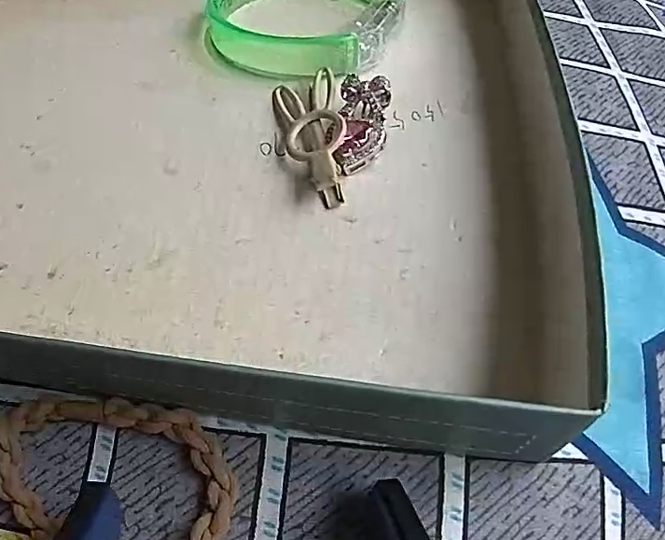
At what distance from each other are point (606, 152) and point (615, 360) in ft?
0.268

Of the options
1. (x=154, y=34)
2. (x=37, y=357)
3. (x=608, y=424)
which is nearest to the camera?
(x=37, y=357)

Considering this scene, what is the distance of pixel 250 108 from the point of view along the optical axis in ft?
0.610

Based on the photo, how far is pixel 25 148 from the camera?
17.9cm

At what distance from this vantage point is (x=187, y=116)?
0.185 m

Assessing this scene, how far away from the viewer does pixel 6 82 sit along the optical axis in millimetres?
203

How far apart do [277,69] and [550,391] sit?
0.443ft

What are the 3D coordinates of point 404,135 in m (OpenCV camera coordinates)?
(0.024, -0.043, 0.181)

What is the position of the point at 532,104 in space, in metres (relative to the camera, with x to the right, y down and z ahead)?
(0.065, -0.054, 0.173)

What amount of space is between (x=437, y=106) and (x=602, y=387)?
0.117 m

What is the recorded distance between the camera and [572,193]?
0.136 m

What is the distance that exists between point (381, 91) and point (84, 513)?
142mm

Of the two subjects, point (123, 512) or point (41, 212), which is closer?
point (123, 512)

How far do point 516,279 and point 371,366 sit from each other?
1.91 inches

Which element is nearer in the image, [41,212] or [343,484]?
[343,484]

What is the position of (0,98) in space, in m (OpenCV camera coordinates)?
(-0.130, -0.074, 0.197)

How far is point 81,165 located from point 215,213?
5.3 centimetres

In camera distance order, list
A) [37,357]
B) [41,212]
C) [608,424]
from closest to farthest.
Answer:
[37,357] → [608,424] → [41,212]

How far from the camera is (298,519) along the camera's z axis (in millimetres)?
121

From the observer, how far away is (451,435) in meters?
0.116

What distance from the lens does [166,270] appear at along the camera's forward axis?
0.498 ft

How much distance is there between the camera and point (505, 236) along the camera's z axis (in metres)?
0.160

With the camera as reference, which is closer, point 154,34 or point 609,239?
point 609,239
